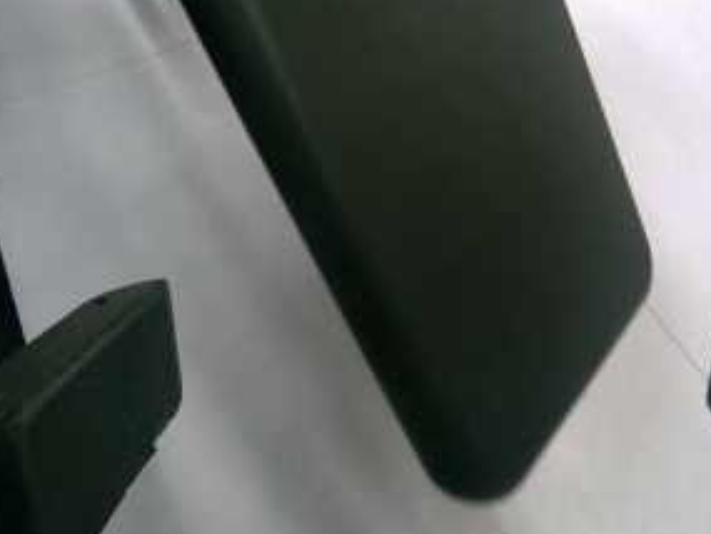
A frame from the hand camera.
**Question:** What distance separates pixel column 91, row 512 from the camera, in cm? Round it.
**Answer:** ~7 cm

**Question:** What distance separates pixel column 617, row 490 from the camera, in cm? Round it.
**Answer:** ~17 cm

**Question:** How far from the camera would you say pixel column 203, row 128 is, in cm? Round it.
**Answer:** ~23 cm

**Question:** Is pixel column 315, row 422 less than 10 cm out from the lens? Reply YES or NO.
**Answer:** NO

**Question:** quick check: pixel column 38, row 495 or pixel column 654, row 527 closer to cam?
**Answer:** Pixel column 38, row 495

**Question:** does pixel column 315, row 522 exceed 30 cm in distance from the camera
Reply YES or NO.
**Answer:** NO

**Question:** Give an estimate of the distance between pixel column 91, row 512 and pixel column 38, row 495. [cm] Round it.
**Answer:** ~1 cm

